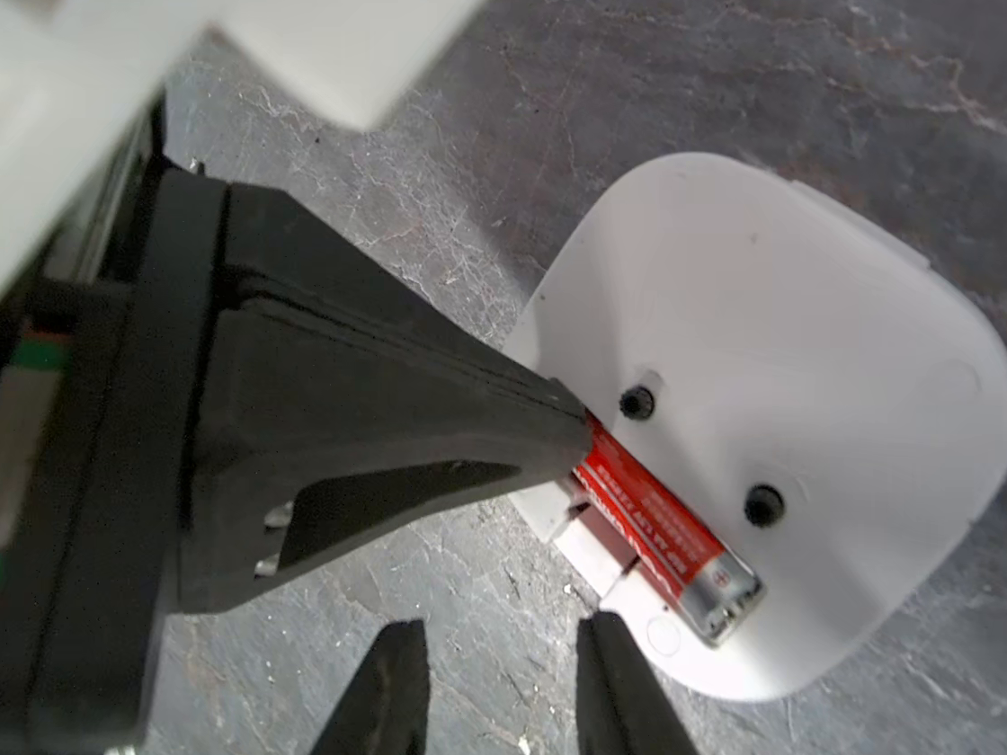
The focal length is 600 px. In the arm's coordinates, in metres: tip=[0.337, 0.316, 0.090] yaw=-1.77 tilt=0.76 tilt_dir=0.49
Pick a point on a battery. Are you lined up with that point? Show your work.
Battery: pixel (702, 578)
Where the gripper would land if lowered vertically: (607, 589)
Error right in the picture ≈ 0.022 m
Error up in the picture ≈ 0.007 m
Picture right, in the arm's axes = (cos(yaw), sin(yaw)) = (cos(-1.77), sin(-1.77)) = (-0.198, -0.980)
Picture up, in the arm's axes = (-sin(yaw), cos(yaw)) = (0.980, -0.198)
Move = error right · picture right + error up · picture up = 0.022 · (-0.198, -0.980) + 0.007 · (0.980, -0.198) = (0.003, -0.023) m
Target = tip + move = (0.337, 0.316) + (0.003, -0.023) = (0.340, 0.293) m
Length of the move = √(0.003² + (-0.023)²) = 0.023 m
Lined up (within 0.02 m)? 0.023 ≥ 0.02, so no
